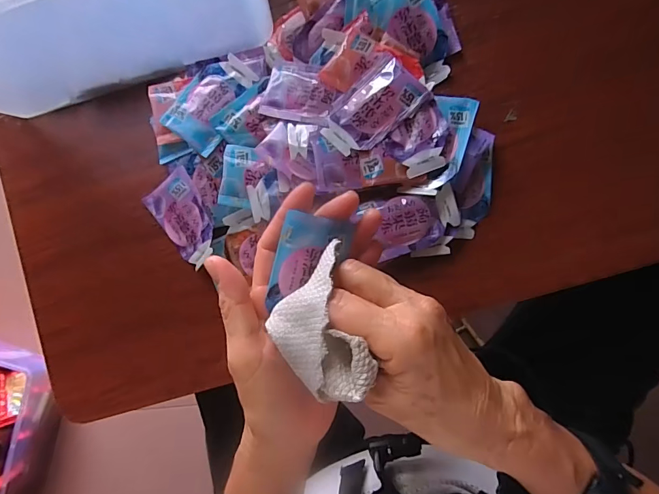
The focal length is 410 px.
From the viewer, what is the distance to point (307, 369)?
218 mm

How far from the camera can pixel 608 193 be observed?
0.979 ft

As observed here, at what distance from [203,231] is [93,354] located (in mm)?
152

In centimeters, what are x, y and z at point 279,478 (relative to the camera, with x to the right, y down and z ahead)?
(-3.1, 14.7, 25.5)

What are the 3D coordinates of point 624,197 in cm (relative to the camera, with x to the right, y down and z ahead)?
(21.4, -3.6, 29.9)

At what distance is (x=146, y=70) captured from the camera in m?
0.341

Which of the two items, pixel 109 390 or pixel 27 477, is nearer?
pixel 109 390

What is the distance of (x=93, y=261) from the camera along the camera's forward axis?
0.359m

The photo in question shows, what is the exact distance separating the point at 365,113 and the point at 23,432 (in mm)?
901

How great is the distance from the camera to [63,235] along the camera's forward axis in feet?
1.182

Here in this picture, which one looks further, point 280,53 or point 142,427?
point 142,427

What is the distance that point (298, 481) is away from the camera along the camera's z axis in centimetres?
26.5

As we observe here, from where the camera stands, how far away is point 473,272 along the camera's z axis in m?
0.315

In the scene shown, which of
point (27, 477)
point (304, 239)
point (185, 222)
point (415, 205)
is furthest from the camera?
point (27, 477)

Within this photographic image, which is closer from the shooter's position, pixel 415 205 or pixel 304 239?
pixel 304 239

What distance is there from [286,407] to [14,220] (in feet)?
1.018

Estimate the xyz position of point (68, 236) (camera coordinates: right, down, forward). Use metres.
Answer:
(-0.229, -0.009, 0.360)

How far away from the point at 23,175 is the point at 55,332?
14.4 cm

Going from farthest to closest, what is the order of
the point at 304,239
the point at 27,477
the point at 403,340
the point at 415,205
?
the point at 27,477 > the point at 415,205 > the point at 304,239 > the point at 403,340

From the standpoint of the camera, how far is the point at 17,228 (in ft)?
1.196

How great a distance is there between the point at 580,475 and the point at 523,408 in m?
0.050

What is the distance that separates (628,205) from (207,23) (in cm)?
35.0

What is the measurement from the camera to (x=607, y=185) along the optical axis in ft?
0.982
